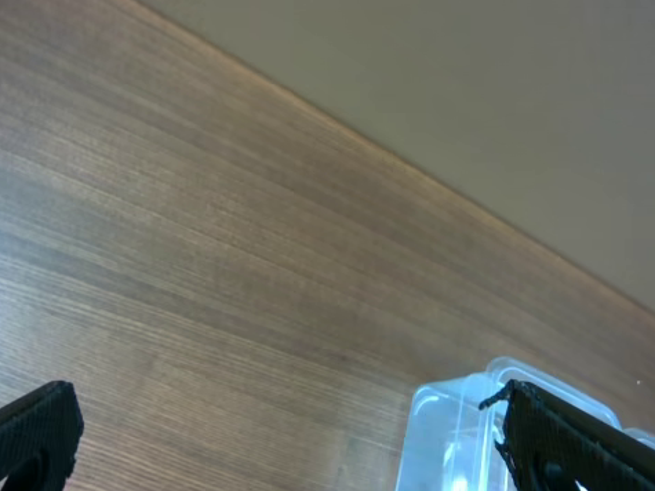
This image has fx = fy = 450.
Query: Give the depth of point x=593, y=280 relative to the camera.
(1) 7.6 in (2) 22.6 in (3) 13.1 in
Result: 2
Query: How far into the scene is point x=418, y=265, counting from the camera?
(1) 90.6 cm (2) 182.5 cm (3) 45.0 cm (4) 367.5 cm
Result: 3
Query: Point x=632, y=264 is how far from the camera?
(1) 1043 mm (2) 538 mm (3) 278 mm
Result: 2
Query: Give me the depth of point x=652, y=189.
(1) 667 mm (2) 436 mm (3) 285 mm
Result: 2
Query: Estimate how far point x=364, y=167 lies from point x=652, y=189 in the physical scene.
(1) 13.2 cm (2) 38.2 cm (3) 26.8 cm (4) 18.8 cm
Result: 3
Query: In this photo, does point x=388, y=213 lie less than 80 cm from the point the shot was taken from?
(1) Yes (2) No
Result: 1
